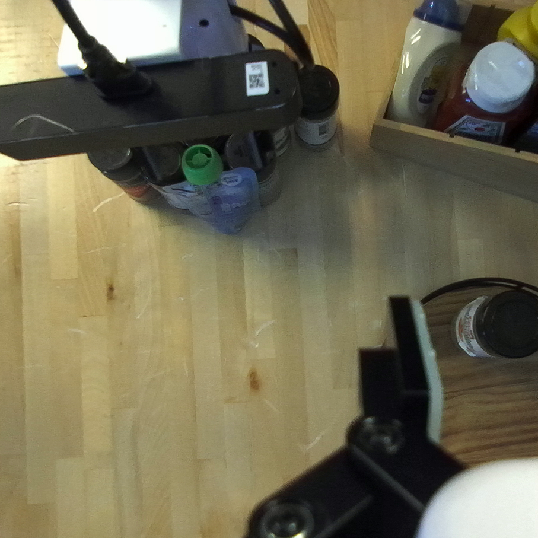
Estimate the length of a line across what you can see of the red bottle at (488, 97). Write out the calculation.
Actual size ~ 9.3 cm
Opposite edges: (472, 138), (511, 43)
Size in the image = sqrt((511 - 472)**2 + (138 - 43)**2) = 103 px
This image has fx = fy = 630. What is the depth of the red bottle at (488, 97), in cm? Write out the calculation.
Distance from the camera = focal length * actual size / size in the image = 630 * 9.3 / 103 = 56.9 cm
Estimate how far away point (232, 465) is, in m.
0.63
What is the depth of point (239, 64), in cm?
34.3
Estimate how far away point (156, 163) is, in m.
0.51
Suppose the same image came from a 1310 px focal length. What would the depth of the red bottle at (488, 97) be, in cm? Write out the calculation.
Distance from the camera = focal length * actual size / size in the image = 1310 * 9.3 / 103 = 118.3 cm
